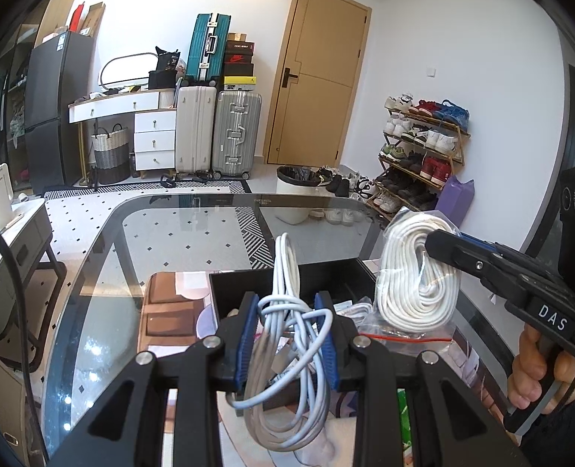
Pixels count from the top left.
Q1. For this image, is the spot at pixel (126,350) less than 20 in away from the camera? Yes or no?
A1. Yes

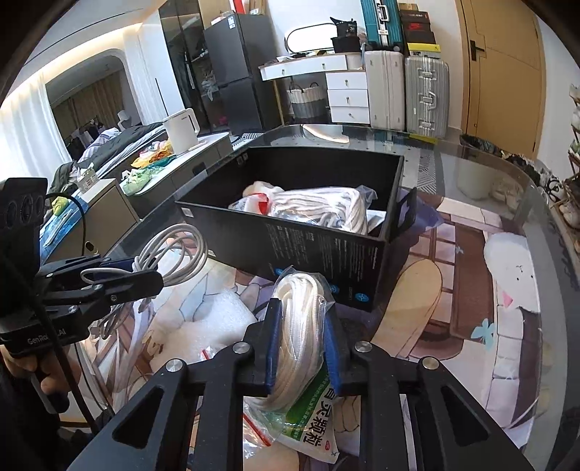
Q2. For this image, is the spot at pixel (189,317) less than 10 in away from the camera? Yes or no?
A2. Yes

